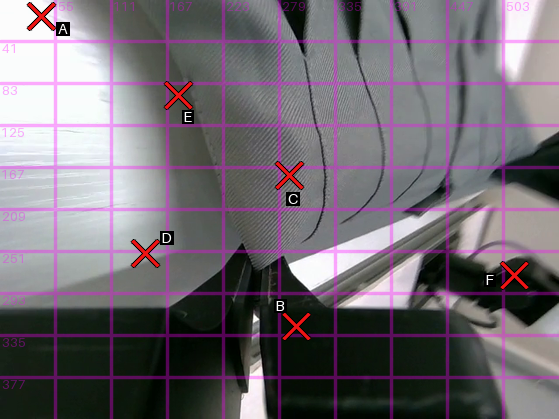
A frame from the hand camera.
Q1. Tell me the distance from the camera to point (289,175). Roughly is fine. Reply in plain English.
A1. I'd estimate 113 mm.

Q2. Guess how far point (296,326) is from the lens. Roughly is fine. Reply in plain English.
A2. Its depth is about 33 mm.

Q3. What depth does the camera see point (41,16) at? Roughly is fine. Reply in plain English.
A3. Depth: 94 mm.

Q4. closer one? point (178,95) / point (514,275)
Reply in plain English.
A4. Point (178,95) is nearer.

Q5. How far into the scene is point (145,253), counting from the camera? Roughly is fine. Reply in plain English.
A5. About 143 mm.

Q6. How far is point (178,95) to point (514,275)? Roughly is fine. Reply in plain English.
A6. approx 486 mm

